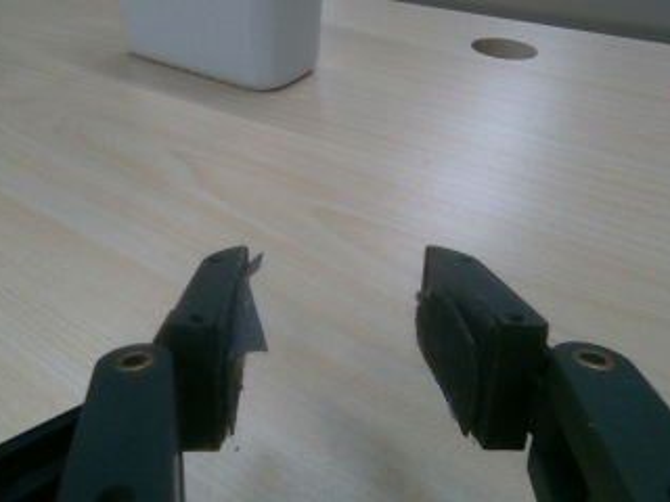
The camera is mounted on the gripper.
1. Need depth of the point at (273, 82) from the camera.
Estimated at 28.4 cm.
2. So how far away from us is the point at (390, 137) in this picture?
Maybe 25.1 cm.
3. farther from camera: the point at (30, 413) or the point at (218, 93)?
The point at (218, 93) is the farther one.
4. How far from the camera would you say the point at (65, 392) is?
Looks like 13.2 cm.
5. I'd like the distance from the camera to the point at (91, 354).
I'd estimate 14.2 cm.
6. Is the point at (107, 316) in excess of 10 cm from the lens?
Yes.
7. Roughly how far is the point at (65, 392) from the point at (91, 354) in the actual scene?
Approximately 1.4 cm.
